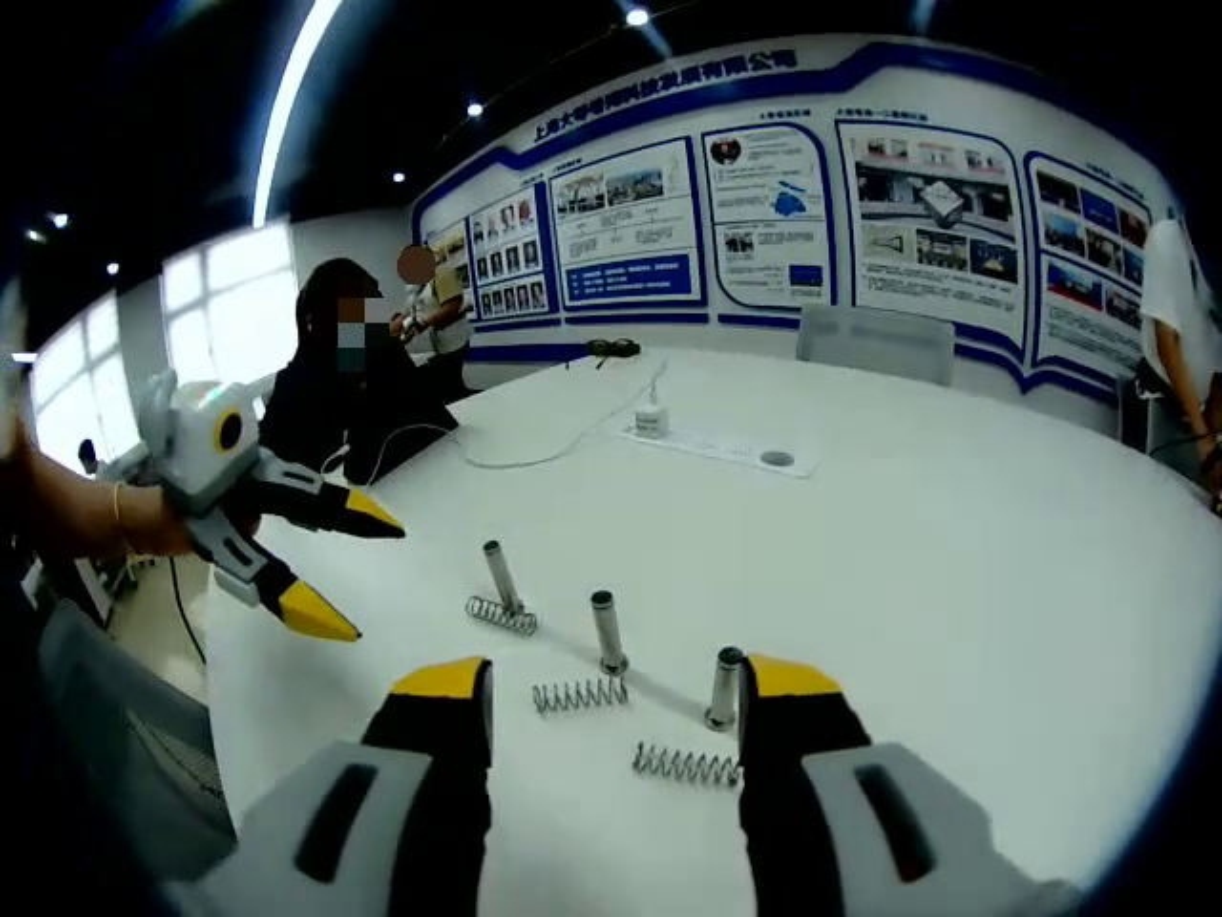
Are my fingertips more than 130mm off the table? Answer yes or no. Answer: No.
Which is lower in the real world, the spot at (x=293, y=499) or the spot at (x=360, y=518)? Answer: It's the spot at (x=360, y=518).
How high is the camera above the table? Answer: It's 198mm up.
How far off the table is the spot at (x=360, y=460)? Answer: Its height is 33mm.
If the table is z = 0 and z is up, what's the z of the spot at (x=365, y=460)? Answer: It's 30mm up.
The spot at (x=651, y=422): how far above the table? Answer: It's 27mm up.
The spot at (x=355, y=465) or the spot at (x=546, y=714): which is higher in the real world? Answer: The spot at (x=355, y=465) is higher.
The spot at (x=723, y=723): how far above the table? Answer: Its height is 0mm.
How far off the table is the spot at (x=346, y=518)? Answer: It's 91mm up.
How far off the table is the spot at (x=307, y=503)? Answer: Its height is 108mm.
